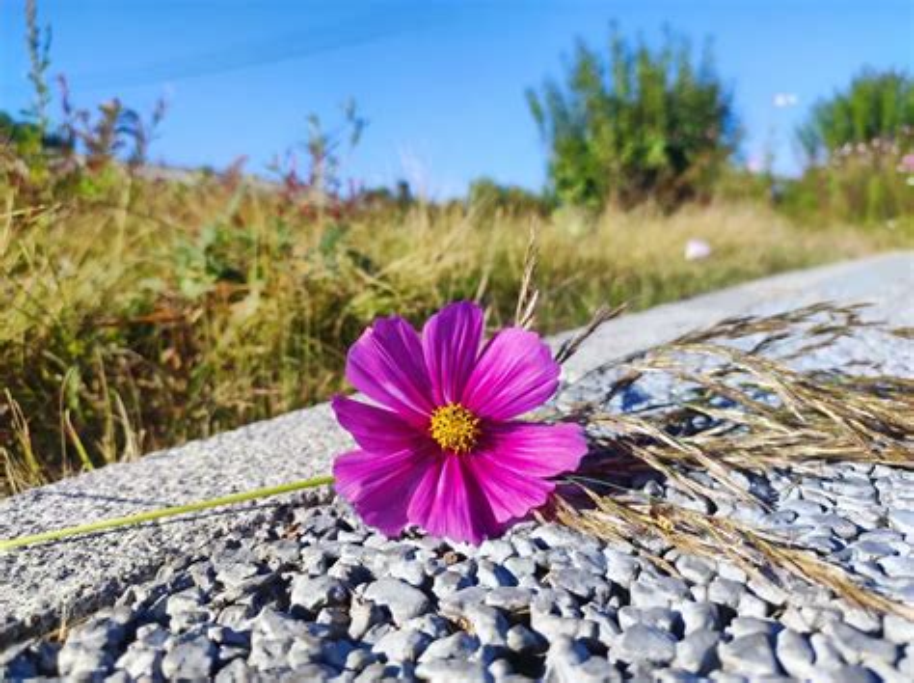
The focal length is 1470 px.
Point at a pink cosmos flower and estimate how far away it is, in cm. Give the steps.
Position in the image: (450, 427)
Endpoints: (334, 406), (585, 450)
Apparent span = sqrt((585 - 334)**2 + (450 - 406)**2) = 255 px
Real span ~ 7.2 cm
Distance from the camera = focal length * real span / apparent span = 1470 * 7.2 / 255 = 41.5 cm
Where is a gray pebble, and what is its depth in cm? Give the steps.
Position in the image: (398, 599)
Endpoints: (369, 587), (427, 610)
Apparent span = sqrt((427 - 369)**2 + (610 - 587)**2) = 62 px
Real span ~ 1.6 cm
Distance from the camera = focal length * real span / apparent span = 1470 * 1.6 / 62 = 37.9 cm
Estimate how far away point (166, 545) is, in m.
0.407
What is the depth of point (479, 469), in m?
0.414
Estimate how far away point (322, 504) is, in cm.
44.4
